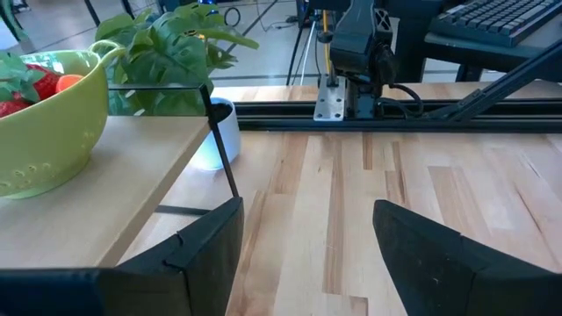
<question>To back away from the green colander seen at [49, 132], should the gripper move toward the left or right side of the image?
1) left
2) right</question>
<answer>2</answer>
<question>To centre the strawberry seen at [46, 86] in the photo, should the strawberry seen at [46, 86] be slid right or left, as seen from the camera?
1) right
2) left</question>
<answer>1</answer>
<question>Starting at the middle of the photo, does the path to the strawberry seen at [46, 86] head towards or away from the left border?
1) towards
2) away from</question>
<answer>1</answer>
